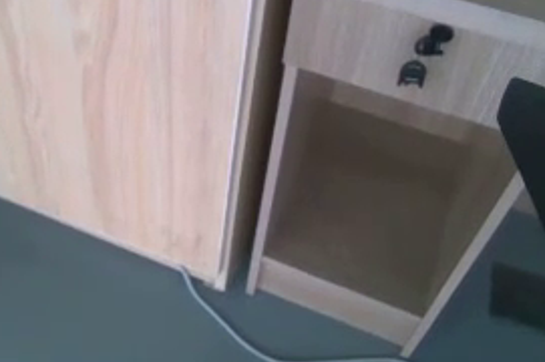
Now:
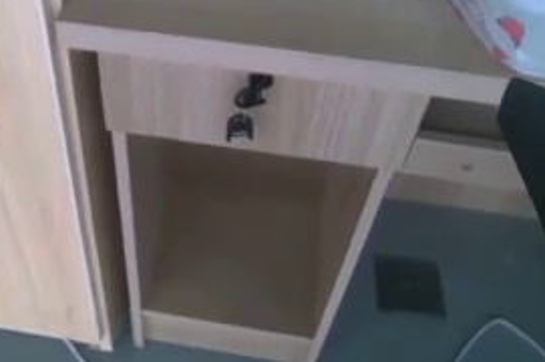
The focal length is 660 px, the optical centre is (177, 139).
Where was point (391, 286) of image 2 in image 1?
[506, 294]
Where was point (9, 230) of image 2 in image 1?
[167, 147]
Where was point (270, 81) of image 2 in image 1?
[450, 35]
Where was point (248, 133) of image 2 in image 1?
[419, 81]
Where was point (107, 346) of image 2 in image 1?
[221, 285]
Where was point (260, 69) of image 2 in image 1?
[446, 20]
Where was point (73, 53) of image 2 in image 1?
out of view
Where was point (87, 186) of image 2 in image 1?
[249, 116]
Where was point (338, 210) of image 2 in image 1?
[475, 194]
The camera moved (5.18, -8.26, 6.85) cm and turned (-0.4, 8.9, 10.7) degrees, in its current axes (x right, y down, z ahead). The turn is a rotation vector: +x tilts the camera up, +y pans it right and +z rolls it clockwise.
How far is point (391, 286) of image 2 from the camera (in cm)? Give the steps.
Same point in image 1: (506, 294)
Lens distortion: small
With the camera's turn undone = (506, 294) rotated by (0.4, -8.9, -10.7) degrees = (407, 229)
Disparity in y = 229 − 286 = -57 px
Pixels from centre = 229 − 139 = 90 px
Depth = (focal length × move down − pixels from centre × move ahead) / disparity = (660 × (-8.26) − 90 × 6.85) / (-57) = (-5451.6 − 616.5) / (-57) = -6068.1 / (-57) = 106.5 cm
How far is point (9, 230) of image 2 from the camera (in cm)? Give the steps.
Same point in image 1: (167, 147)
Lens distortion: small
With the camera's turn undone = (167, 147) rotated by (0.4, -8.9, -10.7) degrees = (65, 154)
Disparity in y = 154 − 230 = -76 px
Pixels from centre = 154 − 139 = 15 px
Depth = (focal length × move down − pixels from centre × move ahead) / disparity = (660 × (-8.26) − 15 × 6.85) / (-76) = (-5451.6 − 102.75) / (-76) = -5554.35 / (-76) = 73.1 cm
